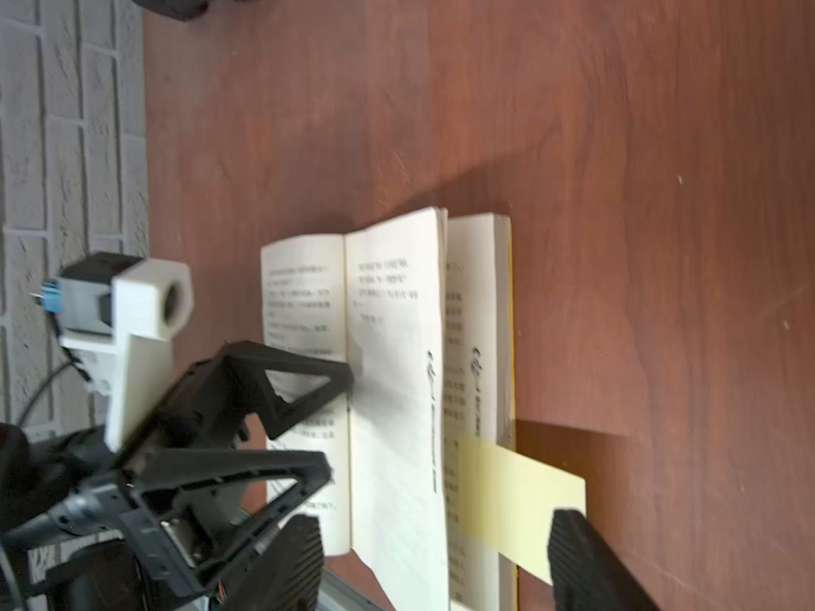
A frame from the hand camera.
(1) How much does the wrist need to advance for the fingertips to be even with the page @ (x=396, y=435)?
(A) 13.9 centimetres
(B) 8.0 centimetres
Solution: A
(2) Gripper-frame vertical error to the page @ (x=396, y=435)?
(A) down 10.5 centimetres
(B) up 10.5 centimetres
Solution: A
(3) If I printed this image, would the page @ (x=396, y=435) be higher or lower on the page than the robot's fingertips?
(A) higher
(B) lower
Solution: A
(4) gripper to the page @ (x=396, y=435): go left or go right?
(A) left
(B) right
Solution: A
